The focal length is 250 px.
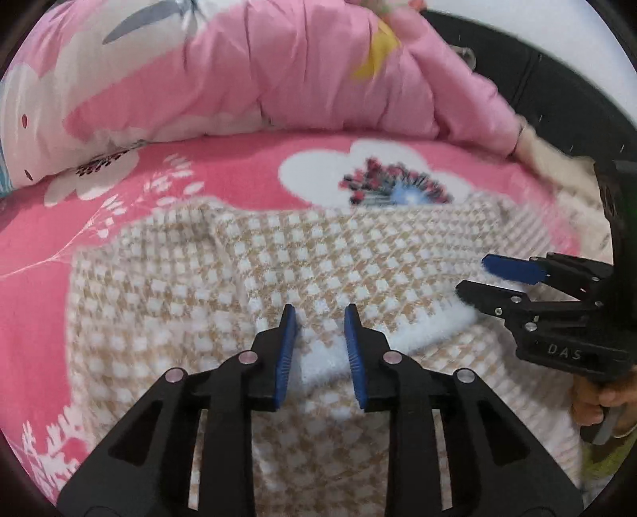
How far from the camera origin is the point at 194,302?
0.118m

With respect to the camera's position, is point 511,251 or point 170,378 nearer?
point 170,378

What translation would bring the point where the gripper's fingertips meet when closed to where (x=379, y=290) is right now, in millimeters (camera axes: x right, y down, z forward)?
(33, -14, 2)

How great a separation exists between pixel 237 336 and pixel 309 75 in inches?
10.52

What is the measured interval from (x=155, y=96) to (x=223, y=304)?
0.726ft

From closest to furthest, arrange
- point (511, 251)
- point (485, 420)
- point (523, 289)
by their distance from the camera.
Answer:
point (485, 420)
point (523, 289)
point (511, 251)

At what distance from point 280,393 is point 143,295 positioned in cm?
9.6

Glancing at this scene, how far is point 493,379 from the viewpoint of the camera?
105 millimetres

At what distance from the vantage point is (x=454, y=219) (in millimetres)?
184

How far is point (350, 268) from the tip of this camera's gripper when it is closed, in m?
0.033

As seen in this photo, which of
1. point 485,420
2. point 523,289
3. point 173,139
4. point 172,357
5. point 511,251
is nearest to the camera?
point 485,420

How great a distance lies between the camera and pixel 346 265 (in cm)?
14.1

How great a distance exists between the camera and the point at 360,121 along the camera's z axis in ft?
0.947

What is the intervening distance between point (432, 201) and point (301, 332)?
20.4cm

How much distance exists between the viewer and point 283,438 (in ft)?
0.265

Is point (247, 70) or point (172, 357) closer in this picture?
point (172, 357)

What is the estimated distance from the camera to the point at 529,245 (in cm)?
17.7

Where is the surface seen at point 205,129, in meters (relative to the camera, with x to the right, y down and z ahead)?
(-0.137, -0.147, 0.240)

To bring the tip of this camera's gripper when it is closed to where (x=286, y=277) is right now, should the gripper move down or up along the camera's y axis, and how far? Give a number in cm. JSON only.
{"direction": "up", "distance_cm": 2.2}

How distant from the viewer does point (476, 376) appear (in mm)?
62

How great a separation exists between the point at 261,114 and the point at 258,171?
90mm

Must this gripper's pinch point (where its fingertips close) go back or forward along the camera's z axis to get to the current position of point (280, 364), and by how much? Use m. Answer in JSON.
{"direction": "back", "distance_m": 0.053}

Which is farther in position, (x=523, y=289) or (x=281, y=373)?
(x=523, y=289)

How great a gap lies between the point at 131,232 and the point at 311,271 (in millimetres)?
127

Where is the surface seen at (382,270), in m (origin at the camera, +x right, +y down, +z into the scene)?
(0.037, 0.010, 0.141)

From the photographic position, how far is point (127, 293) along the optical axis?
0.335ft

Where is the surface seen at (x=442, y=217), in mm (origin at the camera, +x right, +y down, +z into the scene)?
(101, -30, 183)
